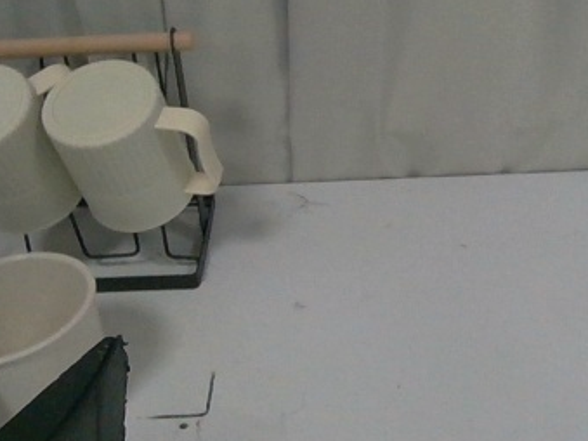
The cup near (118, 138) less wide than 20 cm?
Yes.
